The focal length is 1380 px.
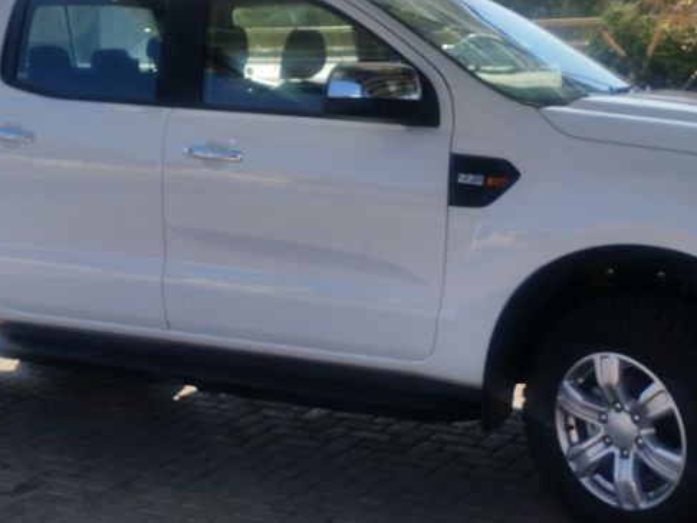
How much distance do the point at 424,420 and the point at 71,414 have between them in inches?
91.3

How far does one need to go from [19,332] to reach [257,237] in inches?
55.6

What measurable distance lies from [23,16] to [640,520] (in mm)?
3428

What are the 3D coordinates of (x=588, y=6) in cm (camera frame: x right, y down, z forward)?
(440, -468, 2527)

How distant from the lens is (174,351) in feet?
18.6

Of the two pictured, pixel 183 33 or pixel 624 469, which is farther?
pixel 183 33

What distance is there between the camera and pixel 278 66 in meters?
5.46

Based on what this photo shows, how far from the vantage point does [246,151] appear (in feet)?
17.5

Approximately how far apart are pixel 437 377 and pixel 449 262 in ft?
1.44

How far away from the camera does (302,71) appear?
5411 millimetres

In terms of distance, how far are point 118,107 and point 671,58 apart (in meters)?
9.79

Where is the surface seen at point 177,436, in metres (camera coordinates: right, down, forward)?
(-0.78, 0.79, 6.26)

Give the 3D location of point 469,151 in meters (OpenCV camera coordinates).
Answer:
(0.43, -0.39, 4.89)

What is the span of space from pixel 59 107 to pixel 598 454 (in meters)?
2.69

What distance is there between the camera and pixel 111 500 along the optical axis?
5445 millimetres

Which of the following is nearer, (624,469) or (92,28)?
(624,469)

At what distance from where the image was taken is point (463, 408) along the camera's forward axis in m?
4.99

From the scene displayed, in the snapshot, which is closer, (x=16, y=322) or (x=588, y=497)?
(x=588, y=497)

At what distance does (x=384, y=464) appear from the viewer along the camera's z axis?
19.1ft

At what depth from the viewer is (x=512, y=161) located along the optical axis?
4.82 m

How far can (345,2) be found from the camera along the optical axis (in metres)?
5.32
